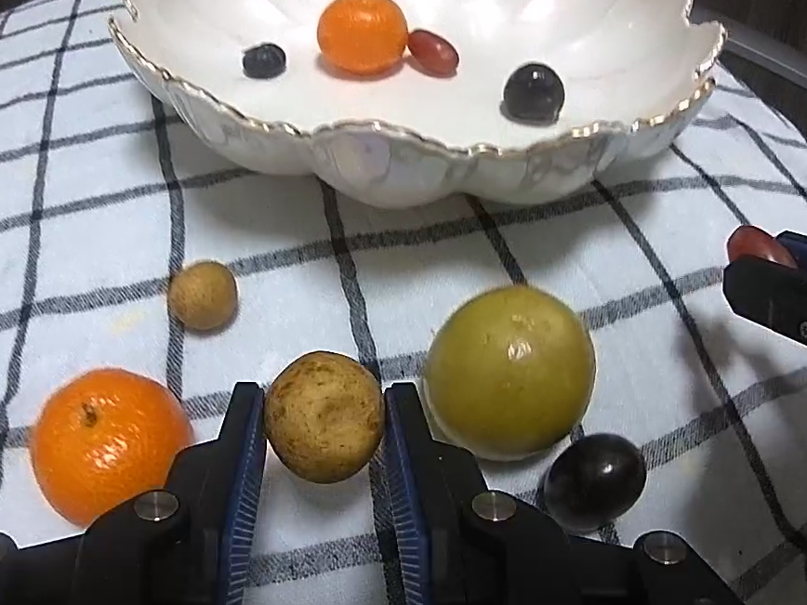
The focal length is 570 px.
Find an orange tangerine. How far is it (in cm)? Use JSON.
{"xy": [105, 445], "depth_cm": 12.8}
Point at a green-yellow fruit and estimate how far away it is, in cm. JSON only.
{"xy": [511, 368], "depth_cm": 13.2}
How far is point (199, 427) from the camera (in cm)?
16.6
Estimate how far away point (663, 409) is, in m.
0.16
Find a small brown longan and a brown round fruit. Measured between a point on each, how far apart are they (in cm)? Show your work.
Small brown longan: pixel (202, 295), depth ≈ 18.1 cm
Brown round fruit: pixel (322, 414), depth ≈ 10.7 cm
Difference across the image ≈ 4.3 cm
Depth difference = 18.1 - 10.7 = 7.4 cm
Total distance = sqrt(difference across the image^2 + depth difference^2) = sqrt(4.3^2 + 7.4^2) = 8.6 cm
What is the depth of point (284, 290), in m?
0.20
